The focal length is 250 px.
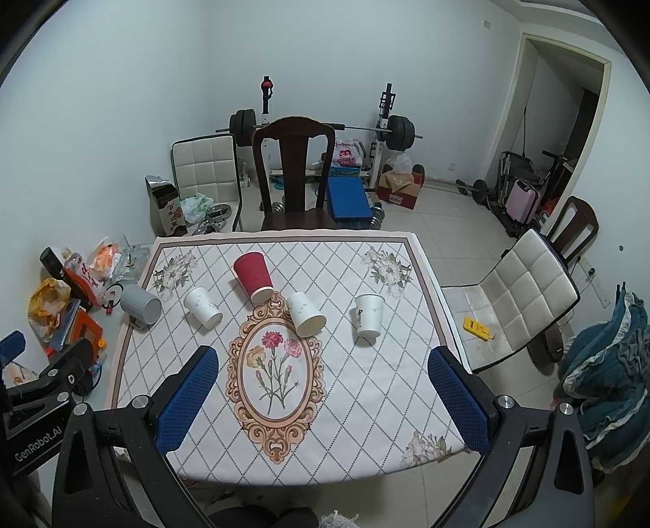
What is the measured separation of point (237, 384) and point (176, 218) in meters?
0.991

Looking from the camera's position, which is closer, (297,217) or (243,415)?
(243,415)

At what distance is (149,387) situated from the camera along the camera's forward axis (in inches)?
17.37

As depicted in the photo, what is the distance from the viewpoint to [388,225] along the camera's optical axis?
6.695 feet

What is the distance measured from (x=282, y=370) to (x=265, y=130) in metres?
1.090

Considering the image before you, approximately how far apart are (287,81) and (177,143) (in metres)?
1.187

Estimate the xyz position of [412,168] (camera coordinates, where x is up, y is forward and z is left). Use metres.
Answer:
(1.082, 2.257, -0.905)

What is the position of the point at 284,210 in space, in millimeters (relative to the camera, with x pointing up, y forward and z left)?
(374, 1395, 223)

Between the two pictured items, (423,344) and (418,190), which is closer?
(423,344)

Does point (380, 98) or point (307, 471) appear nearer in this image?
point (307, 471)

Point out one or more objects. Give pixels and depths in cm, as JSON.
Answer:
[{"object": "grey mug", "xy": [140, 305], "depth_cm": 49.8}, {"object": "white padded chair", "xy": [516, 292], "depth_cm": 87.1}, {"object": "red cup", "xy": [253, 271], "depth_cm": 59.5}, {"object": "printed cup", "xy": [368, 315], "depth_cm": 55.4}, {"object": "white cup", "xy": [304, 314], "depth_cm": 53.6}]

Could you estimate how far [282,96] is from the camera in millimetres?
1773

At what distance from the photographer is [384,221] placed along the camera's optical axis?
2.081 meters

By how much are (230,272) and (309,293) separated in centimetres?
23.4

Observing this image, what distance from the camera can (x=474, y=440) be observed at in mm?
63

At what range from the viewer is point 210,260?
2.301 ft

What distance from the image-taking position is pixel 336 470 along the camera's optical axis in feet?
1.248

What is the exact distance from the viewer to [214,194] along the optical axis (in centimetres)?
136.4
